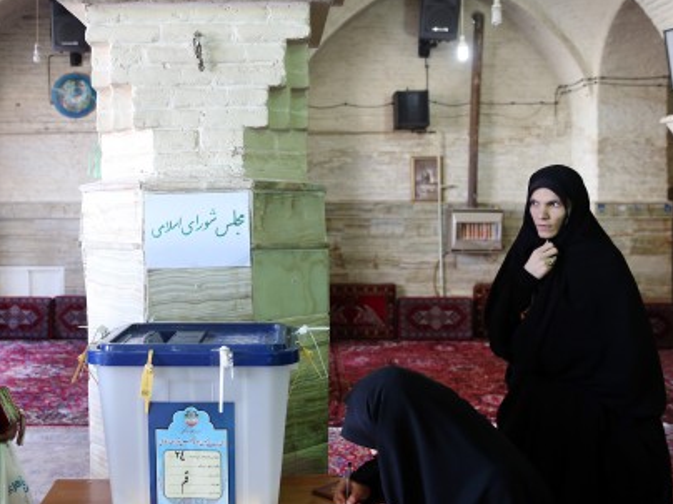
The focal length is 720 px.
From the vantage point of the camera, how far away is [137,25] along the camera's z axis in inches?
86.5

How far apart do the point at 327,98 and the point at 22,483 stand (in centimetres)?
809

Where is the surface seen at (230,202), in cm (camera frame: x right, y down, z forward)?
(-32, -15, 218)

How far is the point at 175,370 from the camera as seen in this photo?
65.9 inches

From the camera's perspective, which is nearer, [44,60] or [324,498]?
[324,498]

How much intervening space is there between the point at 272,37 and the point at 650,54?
27.5 feet

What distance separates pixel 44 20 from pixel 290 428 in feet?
29.4

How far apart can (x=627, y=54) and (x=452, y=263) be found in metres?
3.41

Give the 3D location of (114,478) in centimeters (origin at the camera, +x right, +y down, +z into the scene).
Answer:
(-53, 54, 171)

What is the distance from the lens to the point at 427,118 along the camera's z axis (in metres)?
9.63

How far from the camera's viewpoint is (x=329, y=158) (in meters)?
9.77

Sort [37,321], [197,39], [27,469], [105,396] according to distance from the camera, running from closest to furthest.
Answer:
[105,396], [197,39], [27,469], [37,321]

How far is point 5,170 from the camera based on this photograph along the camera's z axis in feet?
31.6

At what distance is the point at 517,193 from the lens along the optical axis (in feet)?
32.9

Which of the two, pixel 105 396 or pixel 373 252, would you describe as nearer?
pixel 105 396

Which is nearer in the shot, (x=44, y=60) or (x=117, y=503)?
(x=117, y=503)

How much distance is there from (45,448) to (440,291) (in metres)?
6.04

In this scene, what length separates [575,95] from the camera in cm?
978

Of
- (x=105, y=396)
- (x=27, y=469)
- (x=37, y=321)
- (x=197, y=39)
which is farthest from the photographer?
(x=37, y=321)

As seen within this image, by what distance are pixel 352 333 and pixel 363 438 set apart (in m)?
7.71

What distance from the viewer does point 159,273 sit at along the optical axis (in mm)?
2176

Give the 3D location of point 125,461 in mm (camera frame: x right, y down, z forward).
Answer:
(-504, 502, 1702)

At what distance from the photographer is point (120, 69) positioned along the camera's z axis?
2189 millimetres
